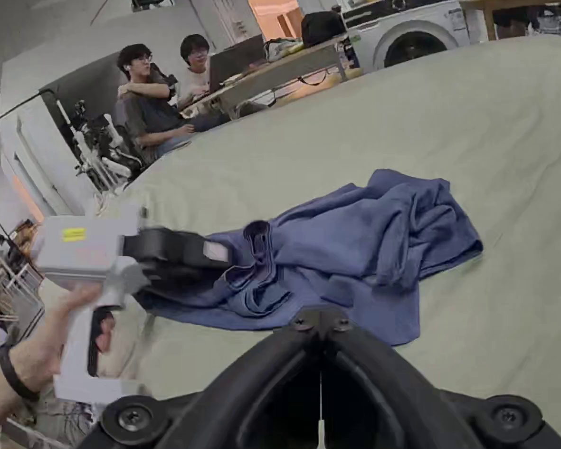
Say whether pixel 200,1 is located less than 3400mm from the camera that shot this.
No

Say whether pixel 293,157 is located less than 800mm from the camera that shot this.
Yes

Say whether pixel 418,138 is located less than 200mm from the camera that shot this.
No

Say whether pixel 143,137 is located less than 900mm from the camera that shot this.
No

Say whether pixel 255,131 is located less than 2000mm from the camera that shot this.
Yes

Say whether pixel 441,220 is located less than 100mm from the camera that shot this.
No

